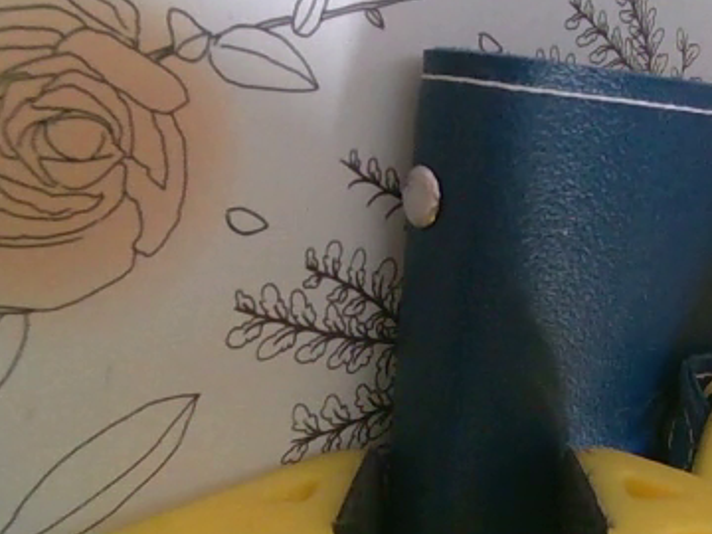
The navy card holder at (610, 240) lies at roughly 88 millimeters from the camera.
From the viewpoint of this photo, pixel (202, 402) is 83 millimeters away.
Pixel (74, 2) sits 67 millimeters from the camera.
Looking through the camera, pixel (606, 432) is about 98 millimeters away.
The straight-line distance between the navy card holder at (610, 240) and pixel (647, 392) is 26 millimeters.
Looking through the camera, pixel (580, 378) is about 92 millimeters away.
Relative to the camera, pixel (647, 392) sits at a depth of 101 millimeters.
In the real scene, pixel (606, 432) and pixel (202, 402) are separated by 50 millimeters, point to point.
